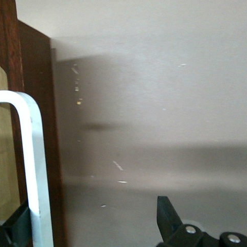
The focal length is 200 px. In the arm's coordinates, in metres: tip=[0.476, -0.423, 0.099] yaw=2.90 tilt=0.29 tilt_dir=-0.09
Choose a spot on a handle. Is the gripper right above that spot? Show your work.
Handle: pixel (33, 170)
Going straight down, the gripper lands at: (126, 162)
Offset right in the picture ≈ -0.025 m
Offset up in the picture ≈ 0.040 m (measured in the arm's xy plane; from this camera angle, the point appears below the landing spot)
Picture right, in the arm's axes = (cos(yaw), sin(yaw)) = (cos(2.90), sin(2.90)) = (-0.971, 0.239)
Picture up, in the arm's axes = (-sin(yaw), cos(yaw)) = (-0.239, -0.971)
Move = offset right × picture right + offset up × picture up = -0.025 × (-0.971, 0.239) + 0.040 × (-0.239, -0.971) = (0.015, -0.045) m
New position = tip + move = (0.476, -0.423) + (0.015, -0.045) = (0.491, -0.468) m
Length of the move = √(0.015² + (-0.045)²) = 0.047 m
Lined up (within 0.02 m)? 0.047 ≥ 0.02, so no
